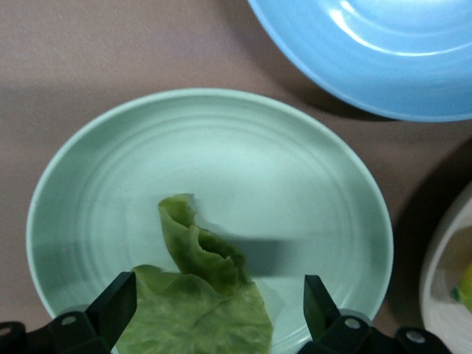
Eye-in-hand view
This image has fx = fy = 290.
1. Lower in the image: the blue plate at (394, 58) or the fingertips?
the fingertips
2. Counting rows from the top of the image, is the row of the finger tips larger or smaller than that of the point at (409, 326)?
smaller
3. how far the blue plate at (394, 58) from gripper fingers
roughly 5.9 inches
